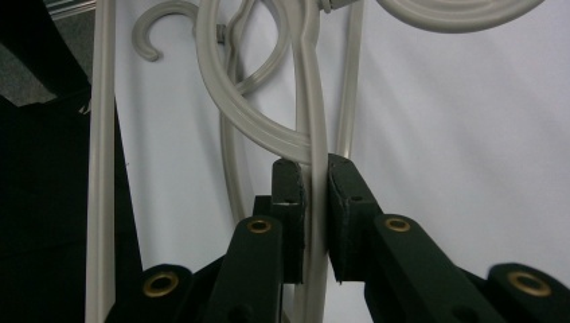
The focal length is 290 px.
Give the depth of the point at (355, 137) relative to the camera.
Approx. 209mm.
Give the depth of the point at (424, 218) relative to the camera.
Approx. 187mm.
Give the depth of the point at (550, 237) relative to the camera.
Approx. 180mm.
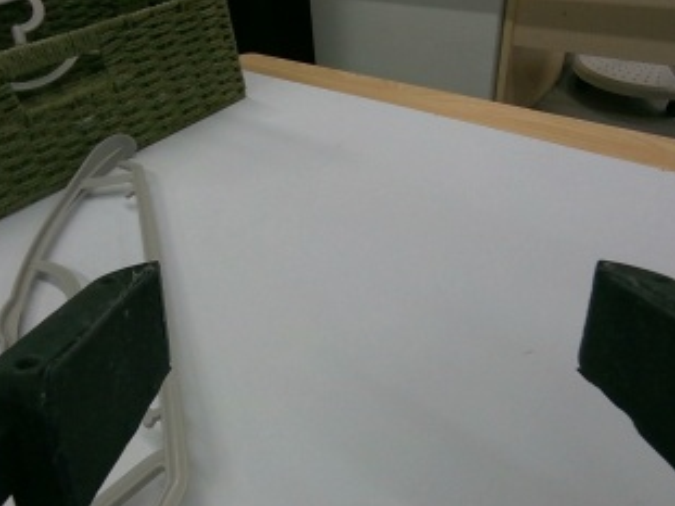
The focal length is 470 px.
Give the depth of the point at (430, 383) relative to the camera.
Approx. 245mm.
Give the depth of the point at (537, 90) relative to the camera.
Approx. 1721mm.
Give the depth of the point at (111, 224) relative to the camera.
Approx. 382mm.
